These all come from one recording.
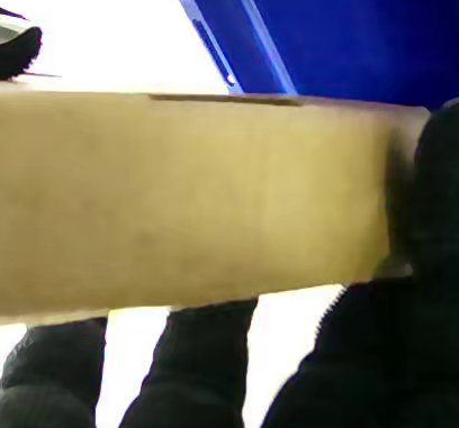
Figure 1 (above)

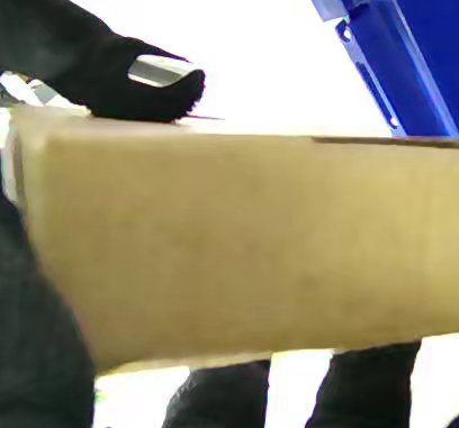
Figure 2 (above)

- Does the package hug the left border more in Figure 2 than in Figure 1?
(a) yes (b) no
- b
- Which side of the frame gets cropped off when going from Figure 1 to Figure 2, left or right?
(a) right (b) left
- a
